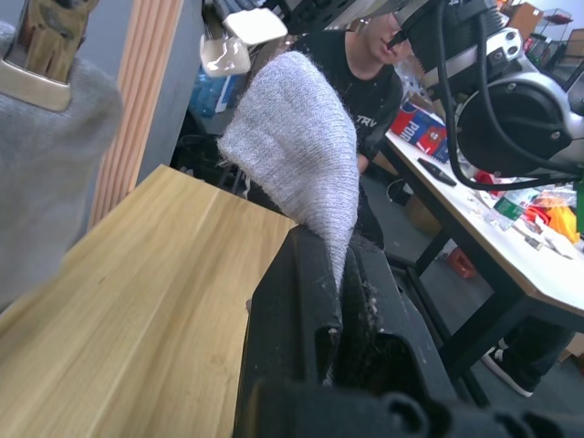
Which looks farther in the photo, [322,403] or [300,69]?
[300,69]

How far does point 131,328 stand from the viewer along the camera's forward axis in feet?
1.141

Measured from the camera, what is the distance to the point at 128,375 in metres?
0.308

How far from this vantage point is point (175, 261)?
451 millimetres

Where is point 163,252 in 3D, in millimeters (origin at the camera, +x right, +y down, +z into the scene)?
(-159, 46, 457)

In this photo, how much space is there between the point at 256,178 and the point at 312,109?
0.85 inches

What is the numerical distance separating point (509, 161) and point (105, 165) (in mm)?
483

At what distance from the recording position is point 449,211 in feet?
3.209

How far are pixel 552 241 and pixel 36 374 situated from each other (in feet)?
4.065

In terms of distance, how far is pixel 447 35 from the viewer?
26.2 centimetres

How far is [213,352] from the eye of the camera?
0.353 m

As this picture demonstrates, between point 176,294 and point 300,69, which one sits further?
point 176,294

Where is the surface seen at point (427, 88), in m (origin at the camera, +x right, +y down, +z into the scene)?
(0.111, -0.102, 0.285)

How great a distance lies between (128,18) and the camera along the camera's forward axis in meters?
0.389

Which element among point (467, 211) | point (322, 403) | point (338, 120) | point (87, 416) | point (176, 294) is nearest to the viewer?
point (322, 403)

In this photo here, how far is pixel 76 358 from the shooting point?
1.007ft

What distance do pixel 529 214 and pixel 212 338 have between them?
1193 millimetres
